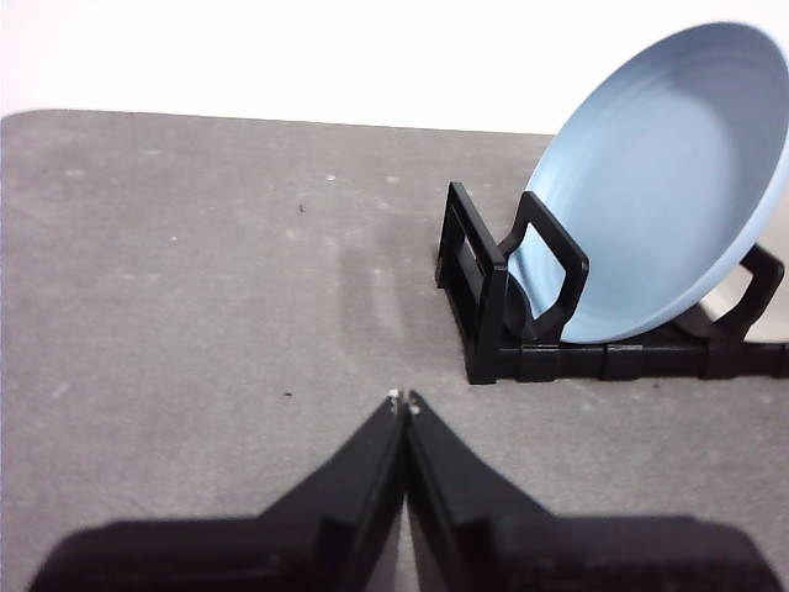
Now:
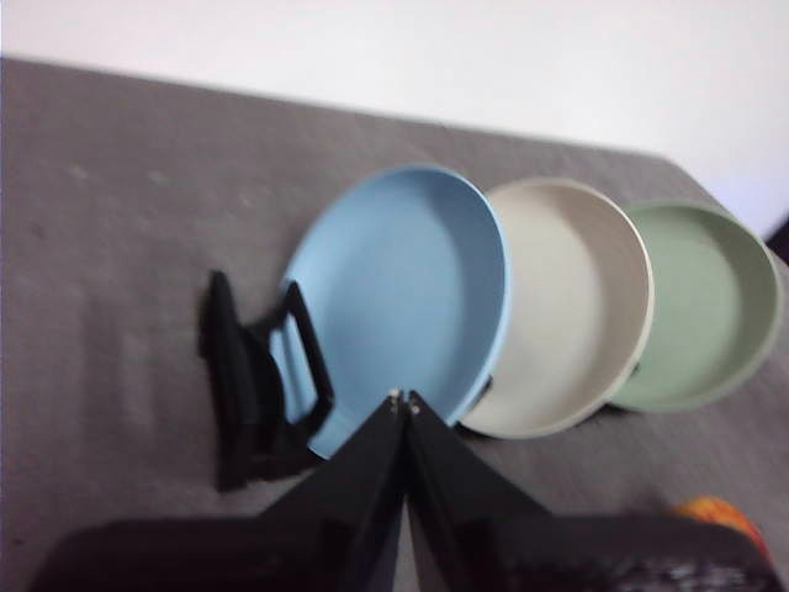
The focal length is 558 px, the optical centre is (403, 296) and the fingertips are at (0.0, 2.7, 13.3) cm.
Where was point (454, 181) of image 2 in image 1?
[721, 30]
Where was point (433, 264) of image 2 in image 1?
[694, 141]
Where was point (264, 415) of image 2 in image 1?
[508, 315]
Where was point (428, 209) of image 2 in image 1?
[680, 90]
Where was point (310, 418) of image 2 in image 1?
[560, 301]
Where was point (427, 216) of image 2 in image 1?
[680, 98]
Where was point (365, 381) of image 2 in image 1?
[615, 281]
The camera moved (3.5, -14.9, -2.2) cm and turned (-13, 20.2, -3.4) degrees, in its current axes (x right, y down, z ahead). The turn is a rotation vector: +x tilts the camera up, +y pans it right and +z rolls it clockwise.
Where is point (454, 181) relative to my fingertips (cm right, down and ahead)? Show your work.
Same point in image 1: (721, 30)
Lens distortion: small
Without the rotation = (721, 30) rotated by (13, -20.2, 3.4) degrees = (538, -81)
Shift in y = -81 - 181 = -262 px
Pixels from centre = -81 - 296 = -377 px
Depth = (focal length * move down - pixels from centre * move ahead) / shift = (558 * (-14.9) - (-377) * (-2.2)) / (-262) = (-8314.2 - 829.4) / (-262) = -9143.6 / (-262) = 34.9 cm
Right of the camera = (x - centre x) * depth / focal length = (454 - 403) * 34.9 / 558 = 3.2 cm
Down from the camera = (y - centre y) * depth / focal length = (181 - 296) * 34.9 / 558 = -7.2 cm
From the fingertips = (right, down, depth) - fingertips = (3.2, -7.2, 34.9) - (0.0, 2.7, 13.3) = (3.2, -9.9, 21.6) cm
Would the fingertips close on that exact spot? no
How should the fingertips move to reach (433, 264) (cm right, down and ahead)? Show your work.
Same point in image 1: (694, 141)
Lens distortion: small
Without the rotation = (694, 141) rotated by (13, -20.2, 3.4) degrees = (500, 32)
Shift in y = 32 - 264 = -232 px
Pixels from centre = 32 - 296 = -264 px
Depth = (focal length * move down - pixels from centre * move ahead) / shift = (558 * (-14.9) - (-264) * (-2.2)) / (-232) = (-8314.2 - 580.8) / (-232) = -8895 / (-232) = 38.3 cm
Right of the camera = (x - centre x) * depth / focal length = (433 - 403) * 38.3 / 558 = 2.1 cm
Down from the camera = (y - centre y) * depth / focal length = (264 - 296) * 38.3 / 558 = -2.2 cm
From the fingertips = (right, down, depth) - fingertips = (2.1, -2.2, 38.3) - (0.0, 2.7, 13.3) = (2.1, -4.9, 25.0) cm
Would the fingertips close on that exact spot? no
